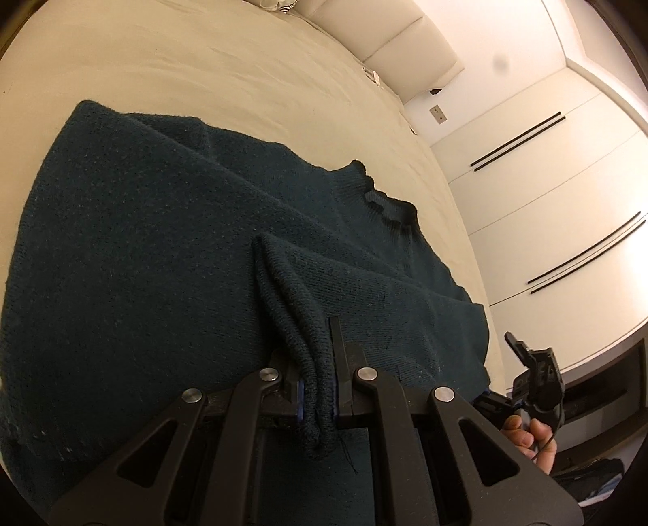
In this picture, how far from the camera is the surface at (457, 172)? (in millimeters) It's roughly 1564 millimeters from the lens.
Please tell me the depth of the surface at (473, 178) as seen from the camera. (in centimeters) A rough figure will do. Looks like 146 centimeters.
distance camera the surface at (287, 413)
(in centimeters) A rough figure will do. It's 7 centimeters away.
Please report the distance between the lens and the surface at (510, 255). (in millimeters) About 1152 millimeters.
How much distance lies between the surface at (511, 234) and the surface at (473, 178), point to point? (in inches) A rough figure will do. Approximately 20 inches.
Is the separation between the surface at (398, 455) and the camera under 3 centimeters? no
